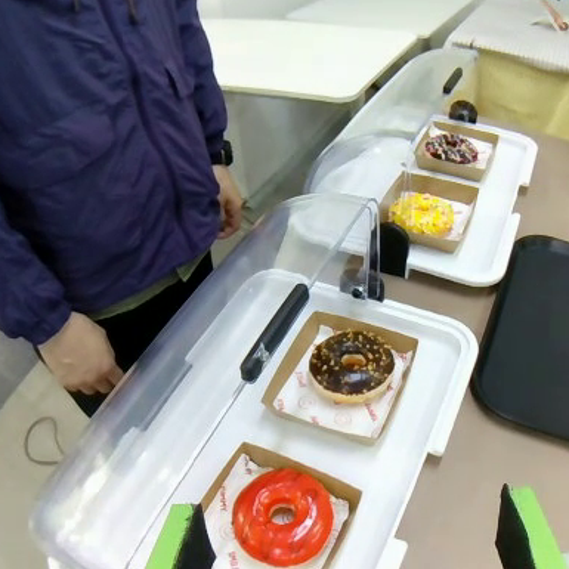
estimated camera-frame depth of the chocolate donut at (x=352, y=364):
58 centimeters
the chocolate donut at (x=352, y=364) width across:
9 centimeters
